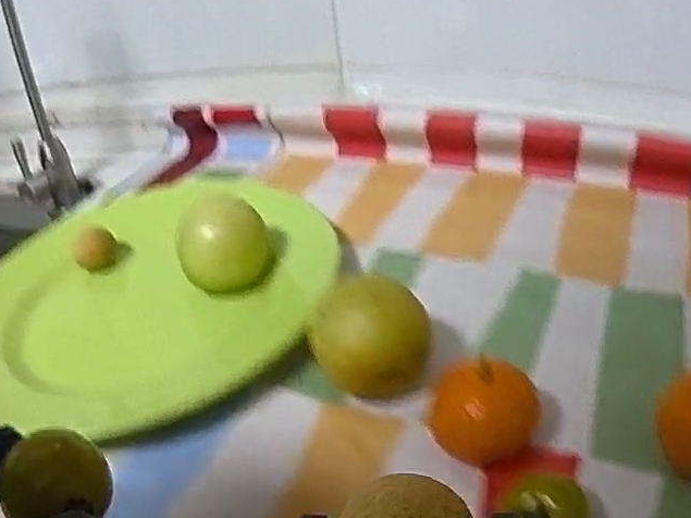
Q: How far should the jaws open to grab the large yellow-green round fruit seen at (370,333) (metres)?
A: 0.048
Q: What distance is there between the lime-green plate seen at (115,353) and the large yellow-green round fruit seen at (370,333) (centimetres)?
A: 14.1
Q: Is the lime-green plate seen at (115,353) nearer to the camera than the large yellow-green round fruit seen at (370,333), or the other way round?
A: large yellow-green round fruit
